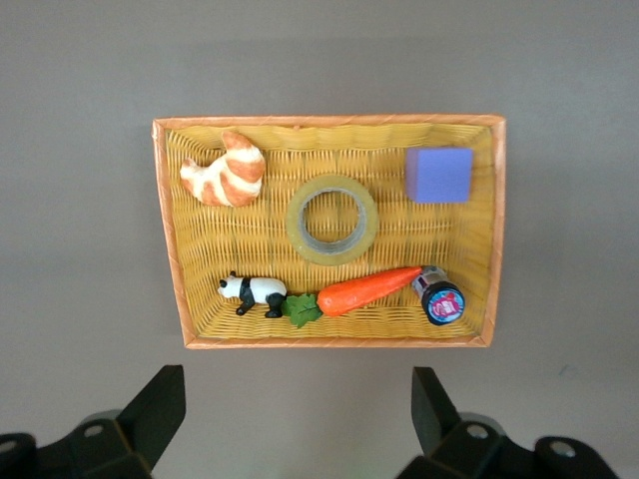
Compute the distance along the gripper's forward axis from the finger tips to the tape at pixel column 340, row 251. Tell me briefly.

The tape: 12.4 in.

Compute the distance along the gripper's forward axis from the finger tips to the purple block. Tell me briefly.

The purple block: 11.2 in.

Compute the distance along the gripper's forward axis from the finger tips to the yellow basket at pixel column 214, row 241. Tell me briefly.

The yellow basket: 14.2 in.

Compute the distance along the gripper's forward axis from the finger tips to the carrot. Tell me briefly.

The carrot: 13.4 in.

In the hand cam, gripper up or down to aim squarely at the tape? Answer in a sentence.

Move the hand up.

